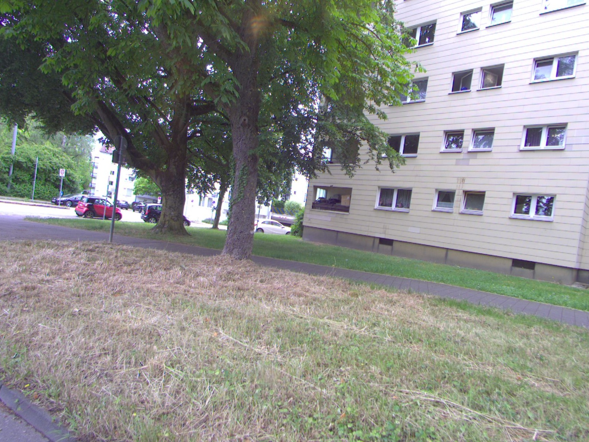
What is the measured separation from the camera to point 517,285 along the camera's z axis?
11759 mm

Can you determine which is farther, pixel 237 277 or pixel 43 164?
pixel 43 164

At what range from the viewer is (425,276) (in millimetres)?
10750

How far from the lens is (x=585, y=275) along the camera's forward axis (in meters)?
14.1

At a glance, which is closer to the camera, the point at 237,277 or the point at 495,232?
the point at 237,277

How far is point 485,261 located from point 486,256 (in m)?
0.21

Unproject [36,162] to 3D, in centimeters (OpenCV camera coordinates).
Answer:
(-2660, -577, 3792)

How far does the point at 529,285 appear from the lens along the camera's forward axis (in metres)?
12.0

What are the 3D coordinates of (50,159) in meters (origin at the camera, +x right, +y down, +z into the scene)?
(-26.35, -6.36, 39.72)

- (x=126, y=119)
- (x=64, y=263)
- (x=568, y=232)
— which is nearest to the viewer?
(x=64, y=263)

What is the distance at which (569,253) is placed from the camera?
43.5ft

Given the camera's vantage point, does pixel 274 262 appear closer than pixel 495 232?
Yes

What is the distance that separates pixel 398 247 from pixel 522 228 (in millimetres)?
5386

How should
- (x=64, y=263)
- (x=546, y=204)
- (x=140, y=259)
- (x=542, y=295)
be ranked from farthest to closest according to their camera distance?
(x=546, y=204) > (x=542, y=295) > (x=140, y=259) > (x=64, y=263)

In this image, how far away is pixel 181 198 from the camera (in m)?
15.4

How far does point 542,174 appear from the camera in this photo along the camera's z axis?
46.2ft

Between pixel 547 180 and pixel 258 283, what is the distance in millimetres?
13246

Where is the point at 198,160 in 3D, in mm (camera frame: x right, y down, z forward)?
(-5871, -3522, 22333)

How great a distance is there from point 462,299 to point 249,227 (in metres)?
4.49

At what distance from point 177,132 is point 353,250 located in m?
9.70

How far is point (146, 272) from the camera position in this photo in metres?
6.29

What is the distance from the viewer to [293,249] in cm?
1566

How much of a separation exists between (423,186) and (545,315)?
11024mm
